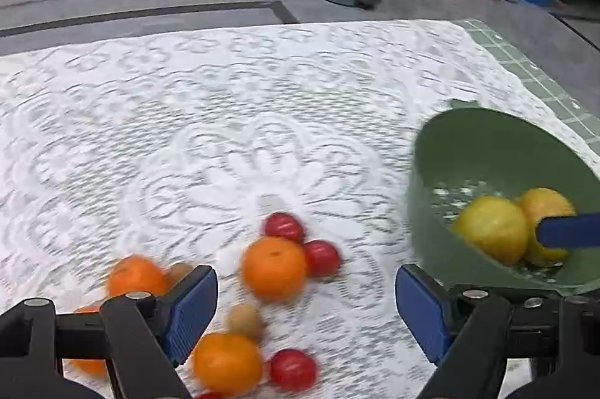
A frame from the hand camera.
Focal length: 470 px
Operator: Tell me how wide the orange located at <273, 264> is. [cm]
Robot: 4.5cm
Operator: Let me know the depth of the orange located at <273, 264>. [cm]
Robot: 31.1cm
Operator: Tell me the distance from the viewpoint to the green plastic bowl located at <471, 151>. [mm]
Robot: 427mm
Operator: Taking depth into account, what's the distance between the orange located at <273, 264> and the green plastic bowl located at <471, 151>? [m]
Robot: 0.229m
